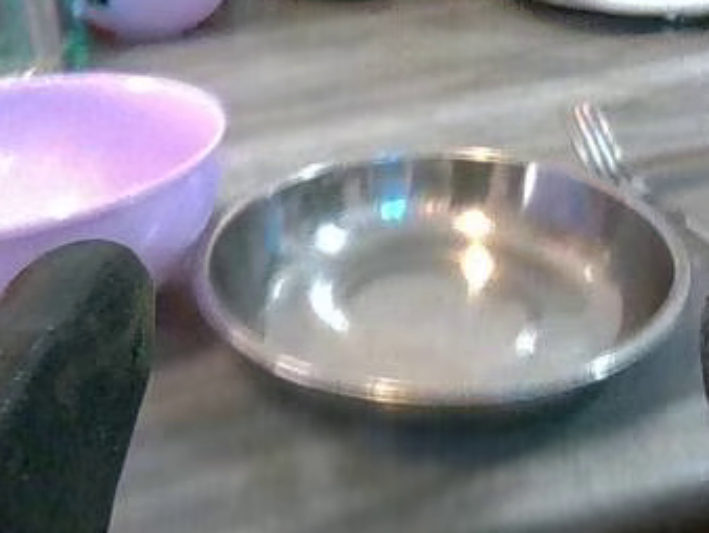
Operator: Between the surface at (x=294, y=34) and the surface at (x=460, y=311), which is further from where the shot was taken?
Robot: The surface at (x=294, y=34) is the more distant one.
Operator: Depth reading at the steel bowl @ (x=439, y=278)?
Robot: It's 30.7 centimeters away.
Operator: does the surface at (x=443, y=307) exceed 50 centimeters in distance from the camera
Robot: No.
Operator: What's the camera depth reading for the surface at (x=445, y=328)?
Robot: The surface at (x=445, y=328) sits about 28.6 centimeters away.
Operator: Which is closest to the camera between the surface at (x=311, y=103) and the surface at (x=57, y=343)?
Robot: The nearer one is the surface at (x=57, y=343).
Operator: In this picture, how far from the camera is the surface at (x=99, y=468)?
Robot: About 8.5 centimeters from the camera.
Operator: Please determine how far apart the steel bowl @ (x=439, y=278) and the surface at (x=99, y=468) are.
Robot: Somewhere around 23.0 centimeters.
